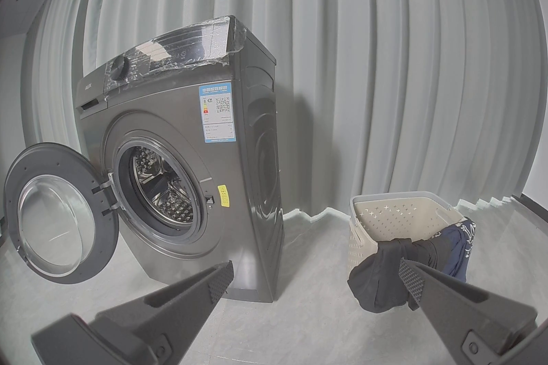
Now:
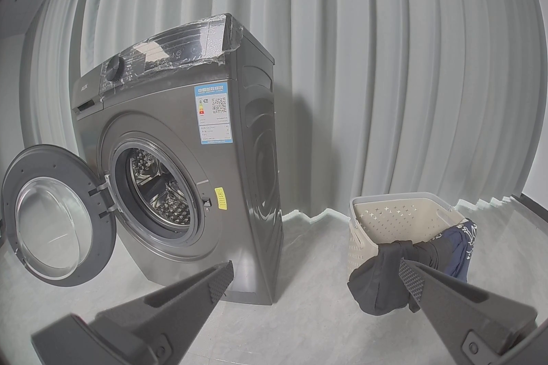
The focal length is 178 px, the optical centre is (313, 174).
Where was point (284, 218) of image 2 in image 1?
[285, 217]
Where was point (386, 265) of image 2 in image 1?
[386, 263]
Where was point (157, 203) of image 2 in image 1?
[159, 201]
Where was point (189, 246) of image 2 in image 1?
[191, 243]
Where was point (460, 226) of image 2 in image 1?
[459, 225]
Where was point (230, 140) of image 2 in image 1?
[233, 139]
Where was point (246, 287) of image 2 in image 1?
[247, 285]
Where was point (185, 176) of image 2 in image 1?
[189, 174]
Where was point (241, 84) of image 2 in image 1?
[244, 84]
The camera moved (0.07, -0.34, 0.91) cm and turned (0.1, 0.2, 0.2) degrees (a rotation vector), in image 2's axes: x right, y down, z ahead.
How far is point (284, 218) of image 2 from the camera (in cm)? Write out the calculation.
Same point in image 1: (285, 217)
Lens distortion: small
Corrected for the turn = (285, 217) rotated by (-0.1, -0.2, -0.2) degrees = (285, 217)
Disparity in x = 285 − 284 = 1 px, too small to triangulate
Depth by eye ≈ 105.4 cm
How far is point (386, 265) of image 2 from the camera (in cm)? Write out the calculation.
Same point in image 1: (386, 263)
Lens distortion: too large to triangulate
Depth by eye ≈ 38.2 cm
